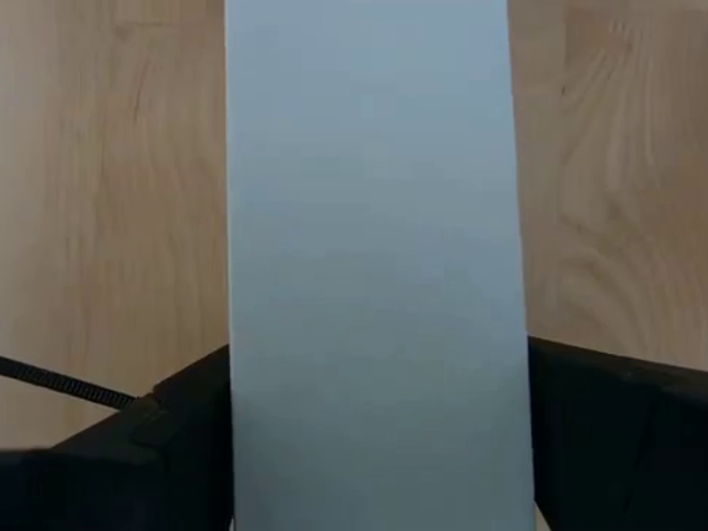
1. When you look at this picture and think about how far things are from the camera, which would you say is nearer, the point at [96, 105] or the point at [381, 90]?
The point at [381, 90]
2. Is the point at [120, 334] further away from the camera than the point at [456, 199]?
Yes
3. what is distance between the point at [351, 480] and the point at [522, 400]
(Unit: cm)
~3.3cm
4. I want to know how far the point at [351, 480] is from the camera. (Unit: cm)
~8.1cm
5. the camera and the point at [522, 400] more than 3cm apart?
Yes
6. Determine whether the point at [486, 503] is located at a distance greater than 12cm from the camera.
No
